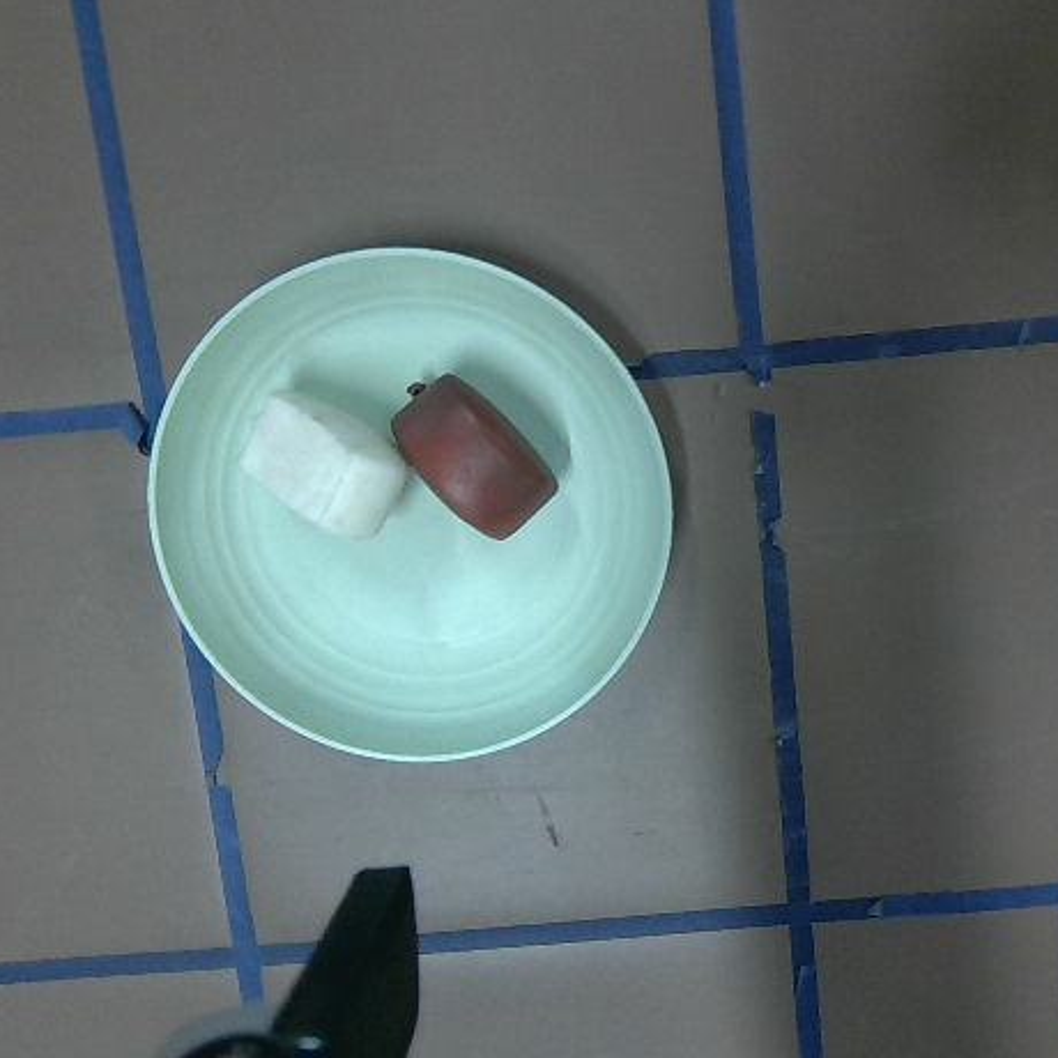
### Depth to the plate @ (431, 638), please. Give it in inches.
Approx. 17.3 in.

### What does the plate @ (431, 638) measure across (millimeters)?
Approx. 201 mm.

